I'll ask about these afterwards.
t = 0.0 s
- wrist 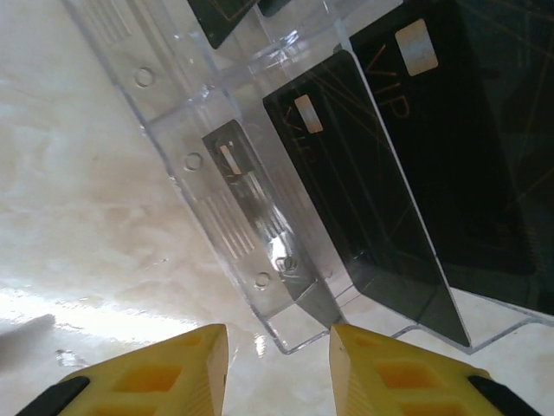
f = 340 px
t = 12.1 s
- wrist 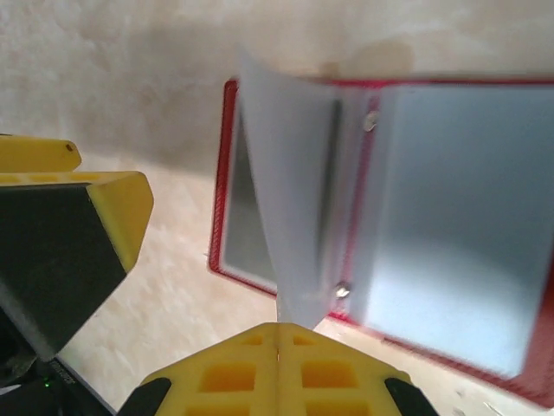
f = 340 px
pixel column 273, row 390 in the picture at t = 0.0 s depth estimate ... 17 cm
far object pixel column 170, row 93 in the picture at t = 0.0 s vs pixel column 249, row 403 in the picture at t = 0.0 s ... pixel column 249, row 403 in the picture at t = 0.0 s
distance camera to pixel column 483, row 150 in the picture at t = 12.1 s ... 12 cm
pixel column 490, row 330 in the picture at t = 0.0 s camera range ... 20 cm
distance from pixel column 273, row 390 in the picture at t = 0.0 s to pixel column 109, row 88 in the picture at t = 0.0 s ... 16 cm
